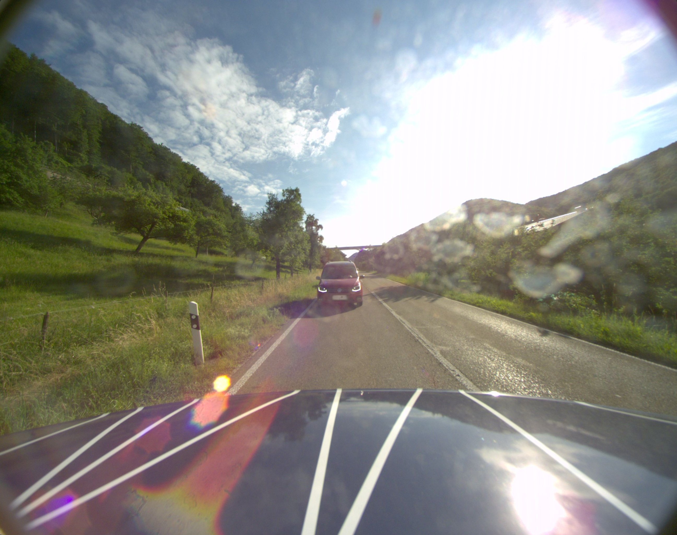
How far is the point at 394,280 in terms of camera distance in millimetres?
24365

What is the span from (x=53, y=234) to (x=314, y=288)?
25.1 meters

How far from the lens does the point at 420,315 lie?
24.7ft

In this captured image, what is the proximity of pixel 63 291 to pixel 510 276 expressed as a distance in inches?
1153

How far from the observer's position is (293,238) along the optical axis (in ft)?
66.3

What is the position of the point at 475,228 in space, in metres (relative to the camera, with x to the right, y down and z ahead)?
(10.92, -3.32, 19.15)

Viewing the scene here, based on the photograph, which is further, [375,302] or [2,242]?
[2,242]

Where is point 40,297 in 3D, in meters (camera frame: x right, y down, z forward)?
(-12.21, 1.11, 9.69)

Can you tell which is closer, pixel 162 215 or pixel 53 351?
pixel 53 351

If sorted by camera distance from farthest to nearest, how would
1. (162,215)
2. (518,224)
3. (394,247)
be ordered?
(394,247) → (518,224) → (162,215)

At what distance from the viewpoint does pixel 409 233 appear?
39.2m

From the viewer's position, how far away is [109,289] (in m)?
12.4

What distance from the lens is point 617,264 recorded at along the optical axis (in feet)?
27.2

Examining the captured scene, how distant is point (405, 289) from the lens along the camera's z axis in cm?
1554

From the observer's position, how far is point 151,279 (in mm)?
15573

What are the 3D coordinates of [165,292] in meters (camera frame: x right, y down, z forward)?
(-9.91, 1.26, 13.51)

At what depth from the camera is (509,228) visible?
29.5 m

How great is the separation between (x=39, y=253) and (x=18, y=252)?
2.58 ft

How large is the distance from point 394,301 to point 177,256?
25307 mm

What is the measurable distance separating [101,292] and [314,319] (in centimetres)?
1131

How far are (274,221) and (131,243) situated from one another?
22060mm

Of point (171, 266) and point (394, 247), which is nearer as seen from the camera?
point (171, 266)

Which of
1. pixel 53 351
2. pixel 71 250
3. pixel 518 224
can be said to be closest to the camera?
pixel 53 351
